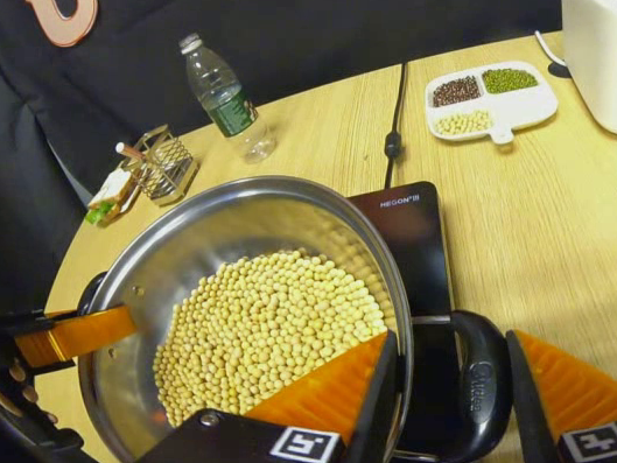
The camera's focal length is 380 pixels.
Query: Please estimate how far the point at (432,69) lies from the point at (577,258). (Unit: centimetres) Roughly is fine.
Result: Looks like 41 centimetres.
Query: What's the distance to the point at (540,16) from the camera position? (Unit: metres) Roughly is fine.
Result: Somewhere near 0.43 metres.
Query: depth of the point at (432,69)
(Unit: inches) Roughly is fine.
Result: Roughly 19 inches from the viewpoint.
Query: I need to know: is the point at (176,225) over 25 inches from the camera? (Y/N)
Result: N
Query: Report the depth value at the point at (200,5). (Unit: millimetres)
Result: It's 584 millimetres away.
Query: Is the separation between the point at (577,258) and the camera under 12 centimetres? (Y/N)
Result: N
